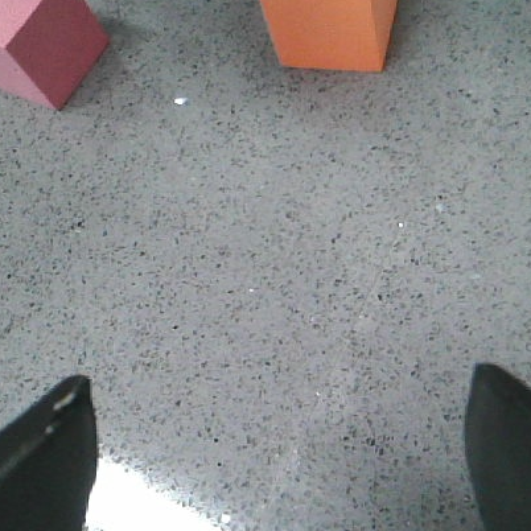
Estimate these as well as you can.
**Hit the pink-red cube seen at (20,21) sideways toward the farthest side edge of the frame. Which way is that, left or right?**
right

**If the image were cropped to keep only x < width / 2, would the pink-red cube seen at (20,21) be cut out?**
no

